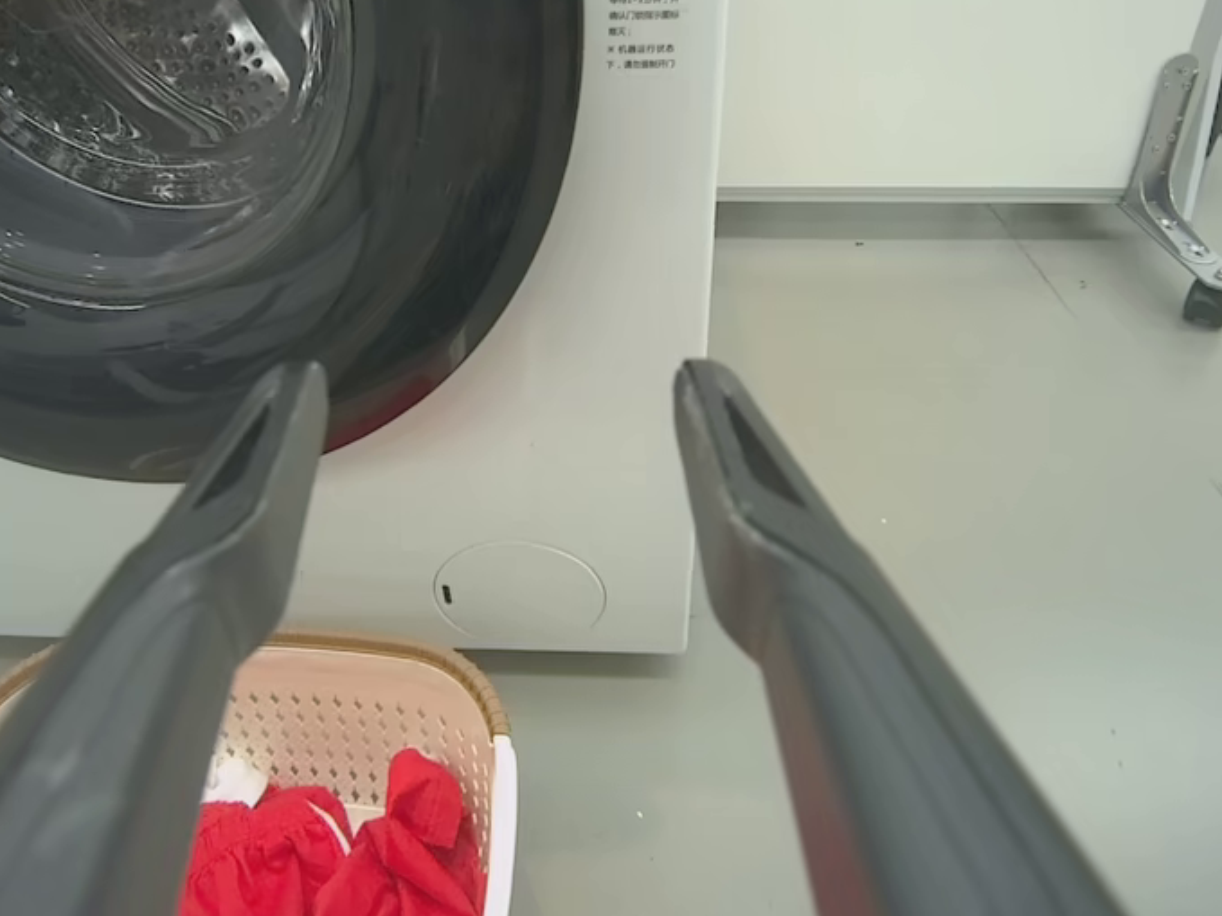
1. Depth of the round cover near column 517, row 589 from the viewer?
21.9 inches
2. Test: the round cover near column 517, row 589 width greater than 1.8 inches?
yes
